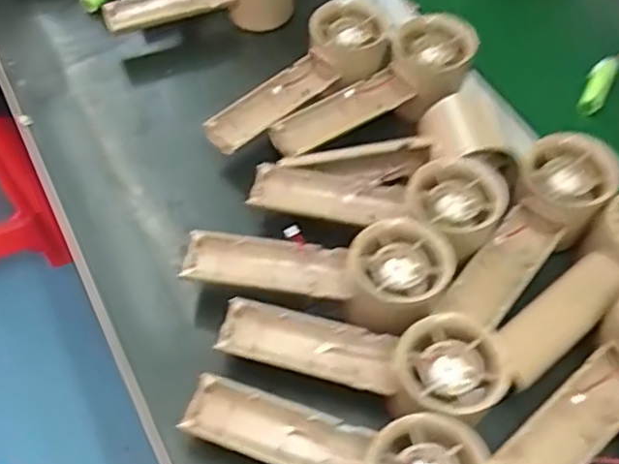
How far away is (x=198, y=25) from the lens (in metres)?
0.567

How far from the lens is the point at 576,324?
38.6 cm

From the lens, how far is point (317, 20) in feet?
1.663

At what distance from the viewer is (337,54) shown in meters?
0.504

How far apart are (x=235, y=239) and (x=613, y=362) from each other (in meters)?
0.231

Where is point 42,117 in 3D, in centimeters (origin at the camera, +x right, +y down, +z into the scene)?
(-21.0, -8.9, 51.9)

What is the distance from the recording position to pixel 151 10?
563mm

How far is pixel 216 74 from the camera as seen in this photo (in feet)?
1.906

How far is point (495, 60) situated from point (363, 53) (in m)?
0.294

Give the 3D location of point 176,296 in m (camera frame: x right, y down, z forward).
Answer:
(-0.089, 0.044, 0.437)

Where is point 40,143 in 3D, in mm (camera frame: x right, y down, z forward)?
(-209, -67, 510)

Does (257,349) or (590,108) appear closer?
(257,349)

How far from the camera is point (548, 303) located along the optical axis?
1.292 ft

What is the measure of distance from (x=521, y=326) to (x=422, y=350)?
7.0 cm

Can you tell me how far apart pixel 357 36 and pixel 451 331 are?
0.851 feet

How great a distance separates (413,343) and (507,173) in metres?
0.163

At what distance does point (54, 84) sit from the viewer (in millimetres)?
536

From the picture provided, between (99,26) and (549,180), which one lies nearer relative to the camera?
(549,180)

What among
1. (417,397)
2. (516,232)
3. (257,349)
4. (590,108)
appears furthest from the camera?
(590,108)

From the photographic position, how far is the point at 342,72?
0.501 metres

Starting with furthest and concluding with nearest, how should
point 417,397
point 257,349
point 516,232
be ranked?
1. point 516,232
2. point 257,349
3. point 417,397

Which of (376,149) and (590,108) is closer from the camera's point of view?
(376,149)

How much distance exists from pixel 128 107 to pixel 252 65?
0.377 feet
